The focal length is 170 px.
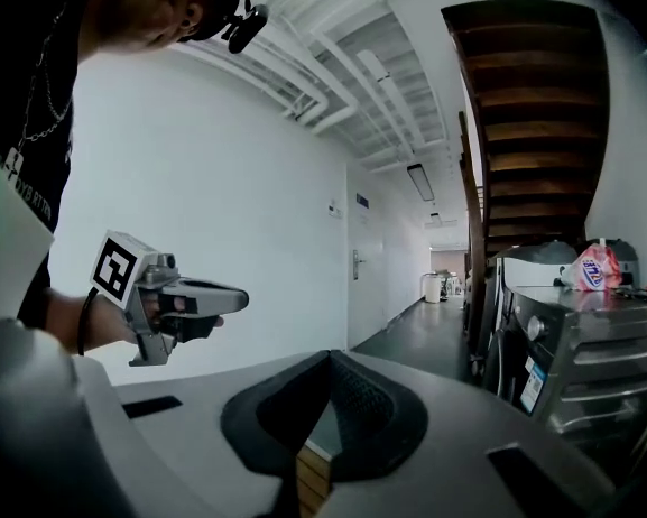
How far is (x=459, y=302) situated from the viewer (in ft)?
13.114

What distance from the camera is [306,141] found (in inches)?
54.68

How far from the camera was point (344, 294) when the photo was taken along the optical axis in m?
1.687

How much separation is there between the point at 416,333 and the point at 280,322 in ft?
6.725

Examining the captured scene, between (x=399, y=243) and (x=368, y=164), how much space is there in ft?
5.317

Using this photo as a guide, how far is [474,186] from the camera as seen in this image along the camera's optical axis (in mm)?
1585

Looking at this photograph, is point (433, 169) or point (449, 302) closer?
point (433, 169)

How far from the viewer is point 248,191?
3.272 feet

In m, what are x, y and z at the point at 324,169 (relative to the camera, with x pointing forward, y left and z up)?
(1.549, -0.006, 0.865)

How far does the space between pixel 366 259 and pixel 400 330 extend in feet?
4.239

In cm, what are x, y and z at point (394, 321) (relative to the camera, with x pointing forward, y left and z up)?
(274.6, -125.2, -109.9)

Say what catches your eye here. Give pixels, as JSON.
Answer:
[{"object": "washing machine", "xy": [575, 353]}]

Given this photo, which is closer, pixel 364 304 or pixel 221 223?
pixel 221 223

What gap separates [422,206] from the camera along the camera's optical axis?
12.535 feet

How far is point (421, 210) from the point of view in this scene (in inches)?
156.79

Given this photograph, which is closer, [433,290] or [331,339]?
[331,339]

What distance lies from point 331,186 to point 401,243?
85.21 inches

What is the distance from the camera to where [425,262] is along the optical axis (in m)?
4.852
